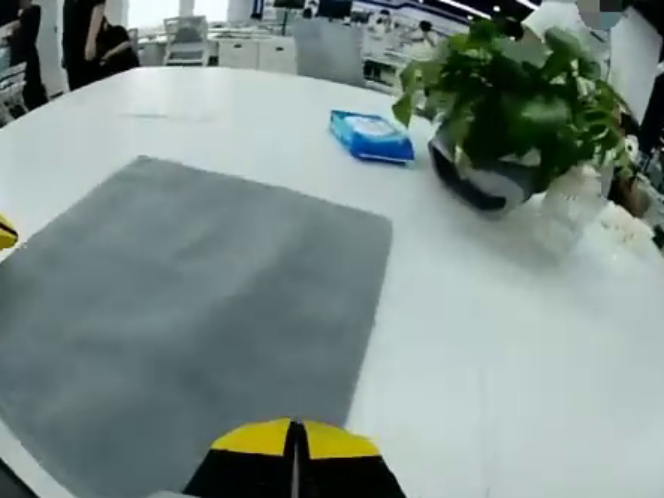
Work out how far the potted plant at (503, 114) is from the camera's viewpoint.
~32.4 cm

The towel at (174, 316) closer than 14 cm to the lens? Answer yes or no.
no

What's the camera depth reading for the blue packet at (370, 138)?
~47.9 cm

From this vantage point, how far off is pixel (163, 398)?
~16.0 cm

